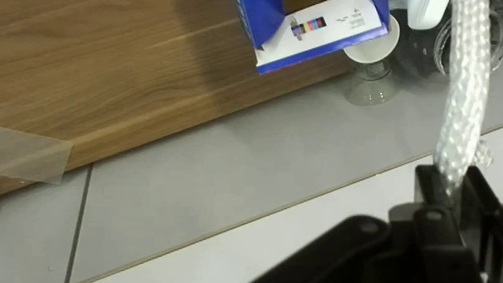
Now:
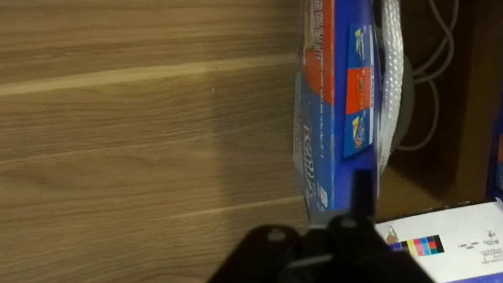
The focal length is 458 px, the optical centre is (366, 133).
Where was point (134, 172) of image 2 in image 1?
[113, 16]
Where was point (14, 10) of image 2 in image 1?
out of view
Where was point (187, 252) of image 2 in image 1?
[170, 71]
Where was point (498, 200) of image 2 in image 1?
out of view
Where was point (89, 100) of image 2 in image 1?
out of view
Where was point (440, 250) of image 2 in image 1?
[324, 25]
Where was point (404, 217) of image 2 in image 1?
[301, 9]
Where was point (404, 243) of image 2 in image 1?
[301, 25]
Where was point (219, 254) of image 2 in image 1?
[193, 69]
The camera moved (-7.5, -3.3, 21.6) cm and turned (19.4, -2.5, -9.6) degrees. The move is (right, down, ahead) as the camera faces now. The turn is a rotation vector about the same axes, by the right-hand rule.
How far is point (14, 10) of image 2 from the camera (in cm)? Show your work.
Match in image 1: out of view, so can't triangulate
Depth by eye ~ 40.8 cm
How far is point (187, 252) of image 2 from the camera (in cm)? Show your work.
Match in image 1: (170, 71)
Lens distortion: small
With the camera's turn undone = (170, 71) rotated by (-19.4, 2.5, 9.6) degrees = (193, 197)
Disparity in y = 197 - 252 = -55 px
Pixels from centre = 197 - 133 = 64 px
Depth = (focal length * move down - pixels from centre * move ahead) / disparity = (458 * (-3.3) - 64 * 21.6) / (-55) = (-1511.4 - 1382.4) / (-55) = -2893.8 / (-55) = 52.6 cm
